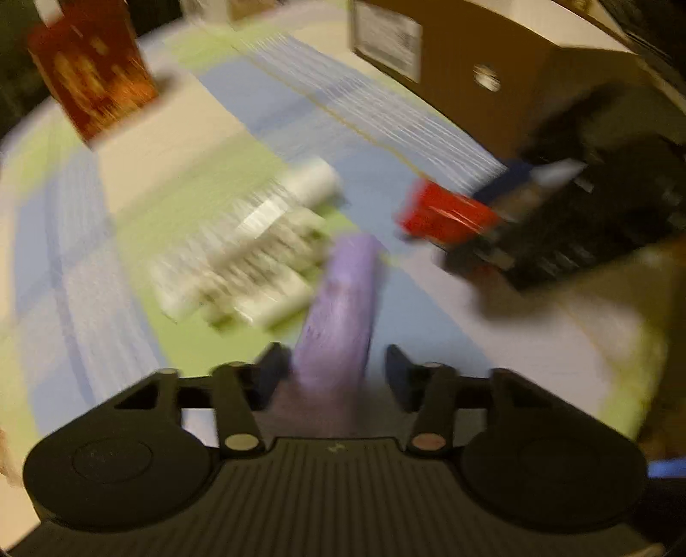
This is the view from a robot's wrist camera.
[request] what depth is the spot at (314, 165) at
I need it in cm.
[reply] 19.8 centimetres.
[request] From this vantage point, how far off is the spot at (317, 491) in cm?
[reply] 4.7 centimetres.
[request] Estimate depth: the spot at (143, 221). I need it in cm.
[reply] 22.4 centimetres.
